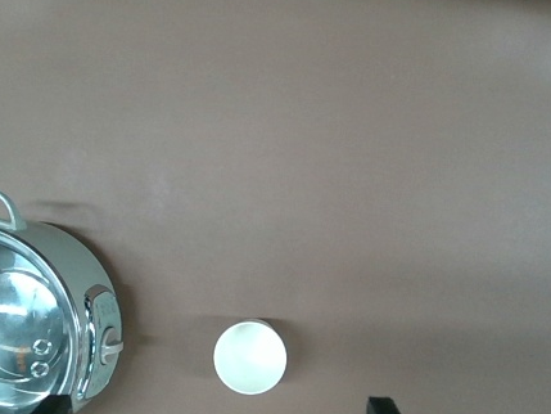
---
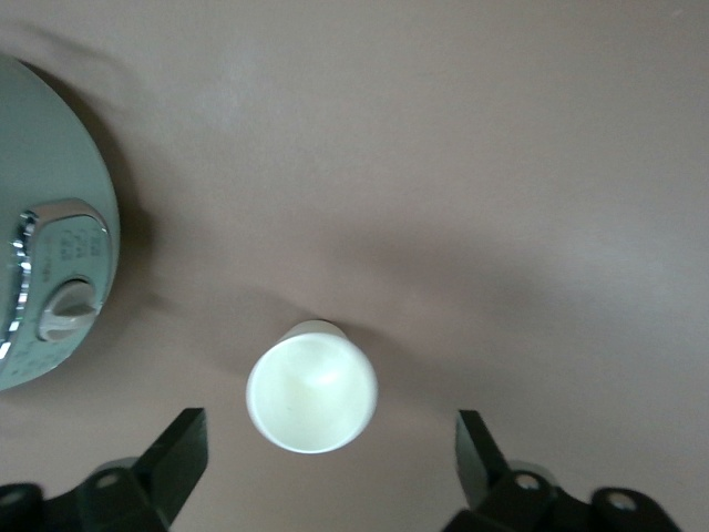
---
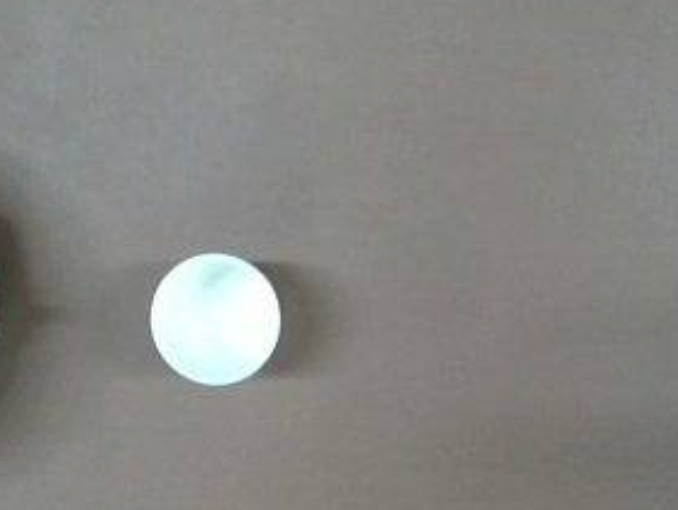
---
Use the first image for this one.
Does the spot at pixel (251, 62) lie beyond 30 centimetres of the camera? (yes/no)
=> Yes.
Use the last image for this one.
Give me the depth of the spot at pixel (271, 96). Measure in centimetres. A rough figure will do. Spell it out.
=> Sixty-three centimetres.
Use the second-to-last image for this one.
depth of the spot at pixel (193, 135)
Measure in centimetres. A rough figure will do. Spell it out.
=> Thirty-two centimetres.
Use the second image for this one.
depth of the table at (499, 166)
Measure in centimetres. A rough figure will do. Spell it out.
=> Thirty-two centimetres.
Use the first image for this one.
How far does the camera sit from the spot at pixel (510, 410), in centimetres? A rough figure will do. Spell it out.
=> Fifty-nine centimetres.
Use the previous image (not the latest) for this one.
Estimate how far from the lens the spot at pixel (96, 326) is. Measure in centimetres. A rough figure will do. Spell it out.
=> Thirty-five centimetres.
